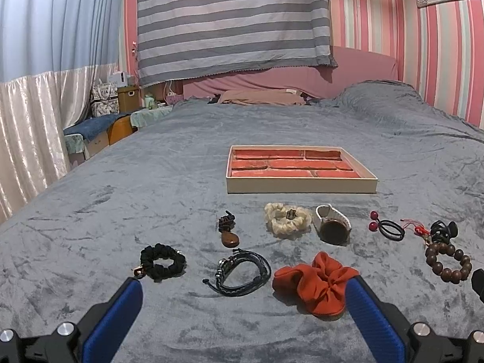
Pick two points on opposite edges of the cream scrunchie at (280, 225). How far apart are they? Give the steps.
Real size: about 7.5 cm
Edge pixels: (265, 219), (312, 219)
Size in the image = 312 - 265 = 47 px
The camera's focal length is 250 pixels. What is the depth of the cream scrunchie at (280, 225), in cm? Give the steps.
Distance = focal length * real size / size in the image = 250 * 7.5 / 47 = 39.9 cm
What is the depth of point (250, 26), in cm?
167.1
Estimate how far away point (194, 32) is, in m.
1.720
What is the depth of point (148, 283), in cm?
28.9
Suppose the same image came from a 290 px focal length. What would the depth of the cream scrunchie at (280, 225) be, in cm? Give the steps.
Distance = focal length * real size / size in the image = 290 * 7.5 / 47 = 46.3 cm
